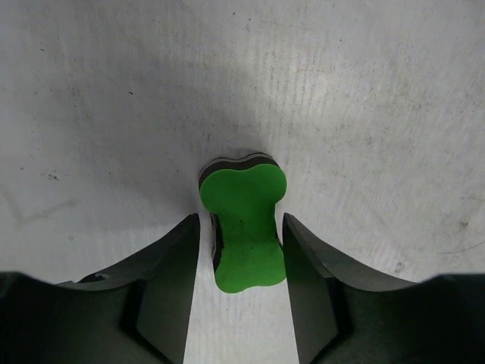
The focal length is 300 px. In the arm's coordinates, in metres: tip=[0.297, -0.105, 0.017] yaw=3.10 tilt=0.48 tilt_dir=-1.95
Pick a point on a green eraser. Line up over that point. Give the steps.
Green eraser: pixel (244, 189)
Going straight down, the gripper lands at: (241, 220)
Error right in the picture ≈ 0.000 m
Error up in the picture ≈ 0.022 m
Picture right, in the arm's axes = (cos(yaw), sin(yaw)) = (cos(3.10), sin(3.10)) = (-0.999, 0.042)
Picture up, in the arm's axes = (-sin(yaw), cos(yaw)) = (-0.042, -0.999)
Move = error right × picture right + error up × picture up = 0.000 × (-0.999, 0.042) + 0.022 × (-0.042, -0.999) = (-0.001, -0.022) m
Goal = tip + move = (0.297, -0.105) + (-0.001, -0.022) = (0.296, -0.127) m
Length of the move = √((-0.001)² + (-0.022)²) = 0.022 m
Lined up already (within 0.02 m)? 0.022 ≥ 0.02, so no
